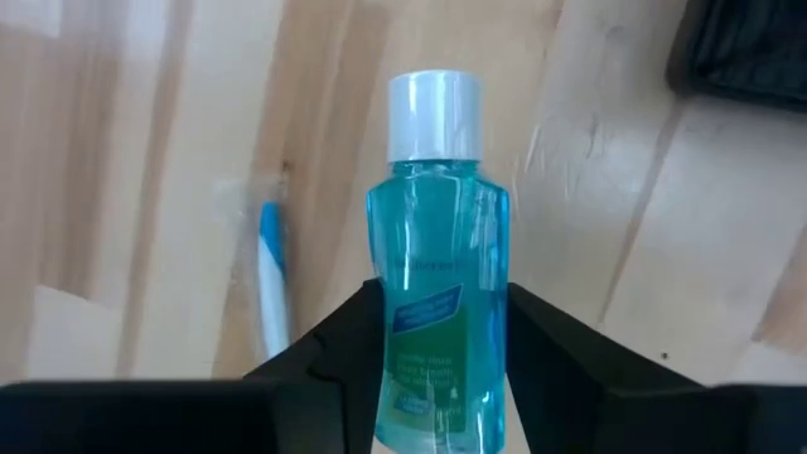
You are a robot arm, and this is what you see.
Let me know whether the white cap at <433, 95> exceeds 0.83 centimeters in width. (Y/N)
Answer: Y
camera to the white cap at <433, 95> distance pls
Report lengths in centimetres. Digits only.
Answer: 8.8
